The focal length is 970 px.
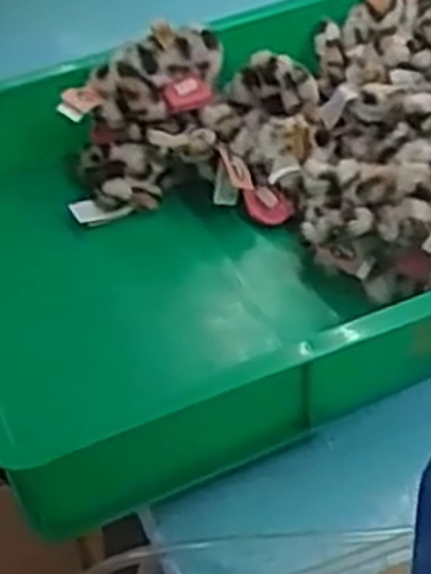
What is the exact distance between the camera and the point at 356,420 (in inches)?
23.30

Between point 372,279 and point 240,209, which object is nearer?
point 372,279

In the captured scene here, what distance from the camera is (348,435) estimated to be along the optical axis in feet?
1.918

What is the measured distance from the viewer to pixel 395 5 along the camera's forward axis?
31.72 inches

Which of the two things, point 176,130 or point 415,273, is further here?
point 176,130

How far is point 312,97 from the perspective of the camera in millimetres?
778

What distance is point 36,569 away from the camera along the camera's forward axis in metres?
1.124

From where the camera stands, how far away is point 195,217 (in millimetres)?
750

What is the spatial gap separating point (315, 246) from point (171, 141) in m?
0.154

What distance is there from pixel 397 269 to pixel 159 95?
0.229m

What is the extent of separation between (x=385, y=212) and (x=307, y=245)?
81 millimetres

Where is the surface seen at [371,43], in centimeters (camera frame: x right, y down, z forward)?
(13.1, -20.3, 81.1)

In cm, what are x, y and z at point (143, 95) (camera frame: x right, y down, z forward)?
(-5.2, -14.0, 73.4)

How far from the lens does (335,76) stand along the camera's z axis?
81.0 cm

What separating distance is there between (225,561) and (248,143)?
13.24 inches

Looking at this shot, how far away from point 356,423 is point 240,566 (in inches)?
4.69

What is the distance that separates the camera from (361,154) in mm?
706

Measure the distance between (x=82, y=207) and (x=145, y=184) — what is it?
50 mm

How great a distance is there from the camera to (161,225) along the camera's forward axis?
0.754 meters

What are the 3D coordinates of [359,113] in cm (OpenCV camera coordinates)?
(10.6, -12.7, 71.1)
